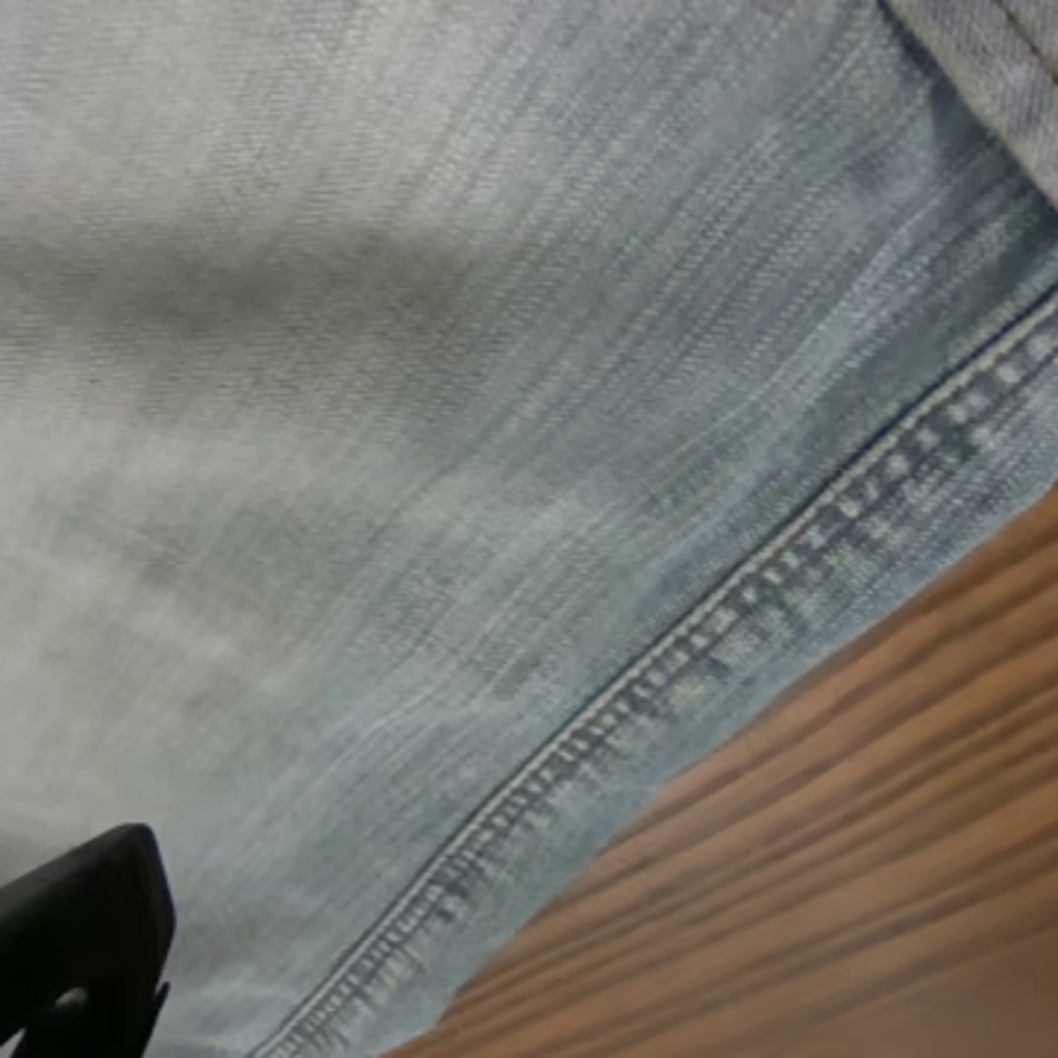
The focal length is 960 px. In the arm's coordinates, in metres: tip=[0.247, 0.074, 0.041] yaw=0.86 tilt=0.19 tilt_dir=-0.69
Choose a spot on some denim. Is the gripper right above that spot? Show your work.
Denim: pixel (383, 377)
Where the gripper would land: (647, 556)
Gap right in the image ≈ -0.034 m
Gap up in the image ≈ 0.027 m
Image right, in the arm's axes = (cos(yaw), sin(yaw)) = (cos(0.86), sin(0.86)) = (0.652, 0.758)
Image up, in the arm's axes = (-sin(yaw), cos(yaw)) = (-0.758, 0.652)
Move = gap right * image right + gap up * image up = -0.034 * (0.652, 0.758) + 0.027 * (-0.758, 0.652) = (-0.043, -0.008) m
Goal = tip + move = (0.247, 0.074) + (-0.043, -0.008) = (0.204, 0.066) m
Length of the move = sqrt((-0.043)^2 + (-0.008)^2) = 0.044 m
Lined up (within 0.02 m)? 0.044 >= 0.02, so no
